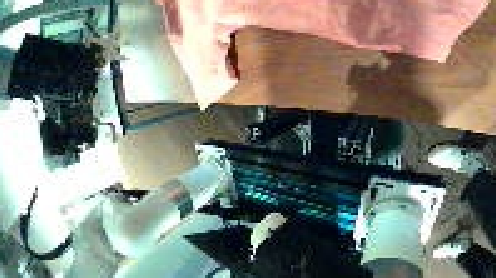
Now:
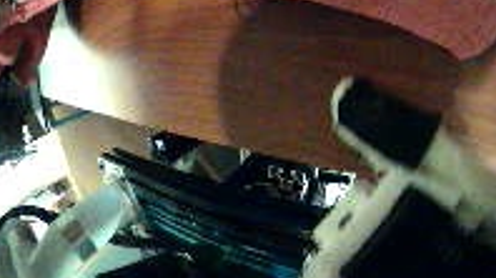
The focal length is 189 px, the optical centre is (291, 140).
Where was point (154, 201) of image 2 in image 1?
[248, 172]
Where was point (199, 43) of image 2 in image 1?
[316, 66]
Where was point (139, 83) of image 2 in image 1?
[275, 84]
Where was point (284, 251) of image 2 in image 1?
[347, 201]
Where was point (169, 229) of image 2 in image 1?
[254, 194]
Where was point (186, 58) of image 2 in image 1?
[309, 72]
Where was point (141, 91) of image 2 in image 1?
[276, 88]
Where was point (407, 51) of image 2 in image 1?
[401, 66]
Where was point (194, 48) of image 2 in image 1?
[313, 68]
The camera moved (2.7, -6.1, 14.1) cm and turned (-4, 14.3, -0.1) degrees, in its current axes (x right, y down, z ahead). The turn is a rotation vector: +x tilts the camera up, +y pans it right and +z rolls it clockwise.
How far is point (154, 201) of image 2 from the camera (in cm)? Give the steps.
Match in image 1: (248, 172)
Lens distortion: too large to triangulate
Depth ≈ 28.1 cm
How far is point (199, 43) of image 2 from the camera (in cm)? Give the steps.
Match in image 1: (316, 66)
Lens distortion: too large to triangulate
Depth ≈ 9.5 cm
